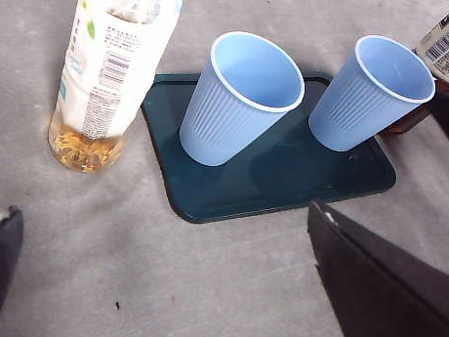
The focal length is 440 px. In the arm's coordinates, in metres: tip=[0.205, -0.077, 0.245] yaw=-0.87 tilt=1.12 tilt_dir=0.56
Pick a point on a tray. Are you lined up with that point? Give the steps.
Tray: pixel (286, 170)
Where the gripper would land if it went straight down: below the picture
Offset right in the picture ≈ 0.184 m
Offset up in the picture ≈ 0.194 m
Picture right, in the arm's axes = (cos(yaw), sin(yaw)) = (cos(-0.87), sin(-0.87)) = (0.645, -0.764)
Picture up, in the arm's axes = (-sin(yaw), cos(yaw)) = (0.764, 0.645)
Move = offset right × picture right + offset up × picture up = 0.184 × (0.645, -0.764) + 0.194 × (0.764, 0.645) = (0.267, -0.015) m
New position = tip + move = (0.205, -0.077) + (0.267, -0.015) = (0.472, -0.092) m
Distance to move = √(0.267² + (-0.015)²) = 0.267 m
Lined up (within 0.02 m)? 0.267 ≥ 0.02, so no
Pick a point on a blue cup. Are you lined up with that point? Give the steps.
Blue cup: pixel (249, 85)
Where the gripper would land if it went straight down: below the picture
Offset right in the picture ≈ 0.119 m
Offset up in the picture ≈ 0.231 m
Picture right, in the arm's axes = (cos(yaw), sin(yaw)) = (cos(-0.87), sin(-0.87)) = (0.645, -0.764)
Picture up, in the arm's axes = (-sin(yaw), cos(yaw)) = (0.764, 0.645)
Move = offset right × picture right + offset up × picture up = 0.119 × (0.645, -0.764) + 0.231 × (0.764, 0.645) = (0.253, 0.058) m
New position = tip + move = (0.205, -0.077) + (0.253, 0.058) = (0.458, -0.019) m
Distance to move = √(0.253² + 0.058²) = 0.260 m
Lined up (within 0.02 m)? 0.260 ≥ 0.02, so no
